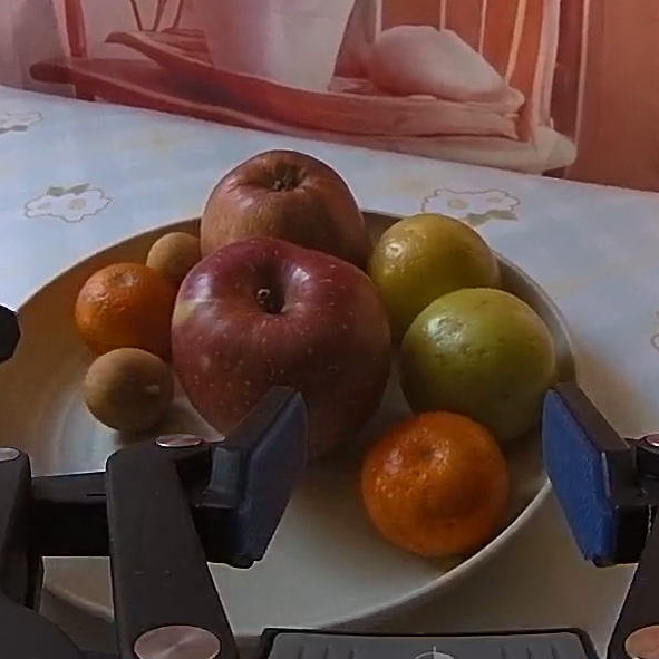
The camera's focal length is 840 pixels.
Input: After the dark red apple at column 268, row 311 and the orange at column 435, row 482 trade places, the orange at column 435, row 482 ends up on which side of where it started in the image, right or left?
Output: Left.
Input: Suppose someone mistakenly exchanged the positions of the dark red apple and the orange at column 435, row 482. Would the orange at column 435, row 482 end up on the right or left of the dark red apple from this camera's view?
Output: Left.
